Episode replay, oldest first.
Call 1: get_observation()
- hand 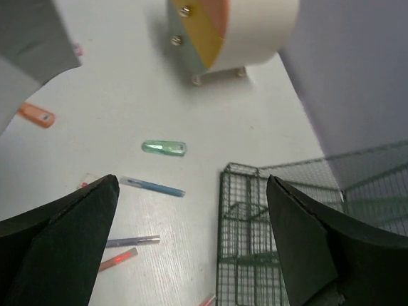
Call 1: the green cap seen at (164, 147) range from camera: 55.2 cm
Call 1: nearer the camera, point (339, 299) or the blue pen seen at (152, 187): point (339, 299)
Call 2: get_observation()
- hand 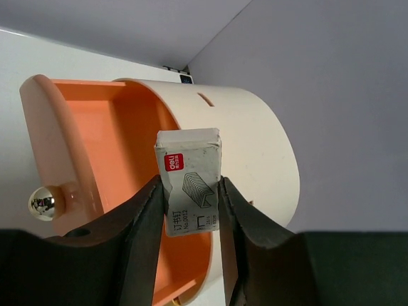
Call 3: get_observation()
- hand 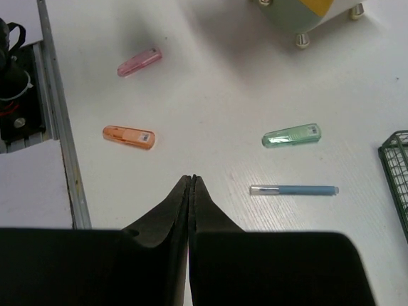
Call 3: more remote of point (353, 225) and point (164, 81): point (164, 81)
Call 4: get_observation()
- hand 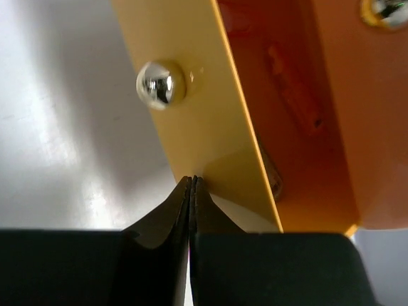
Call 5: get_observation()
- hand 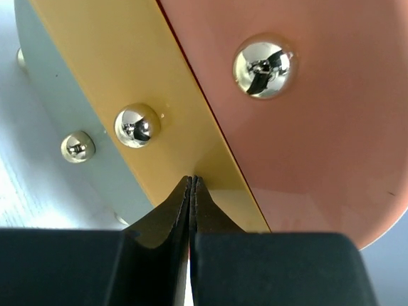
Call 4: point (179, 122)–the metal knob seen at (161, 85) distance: 2.4 cm
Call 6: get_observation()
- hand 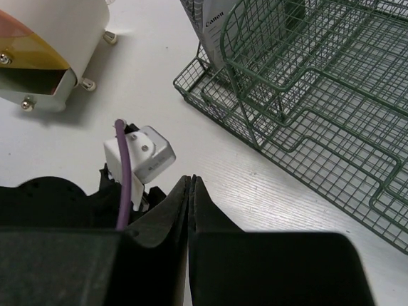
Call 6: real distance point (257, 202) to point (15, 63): 50.6 cm
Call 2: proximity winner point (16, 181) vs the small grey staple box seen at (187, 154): the small grey staple box seen at (187, 154)
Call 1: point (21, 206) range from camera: 44.2 cm
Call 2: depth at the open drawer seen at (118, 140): 25.9 cm
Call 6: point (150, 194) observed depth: 28.4 cm
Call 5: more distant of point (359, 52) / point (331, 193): point (331, 193)
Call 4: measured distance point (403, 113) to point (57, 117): 23.1 cm
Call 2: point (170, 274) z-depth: 23.9 cm
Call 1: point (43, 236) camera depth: 8.0 cm
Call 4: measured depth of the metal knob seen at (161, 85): 12.0 cm
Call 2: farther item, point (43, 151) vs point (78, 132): point (43, 151)
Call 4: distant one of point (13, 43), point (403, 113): point (13, 43)
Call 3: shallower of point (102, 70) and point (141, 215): point (141, 215)
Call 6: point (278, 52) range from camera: 47.3 cm
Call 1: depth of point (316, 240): 8.8 cm
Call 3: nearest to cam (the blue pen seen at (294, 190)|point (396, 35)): the blue pen seen at (294, 190)
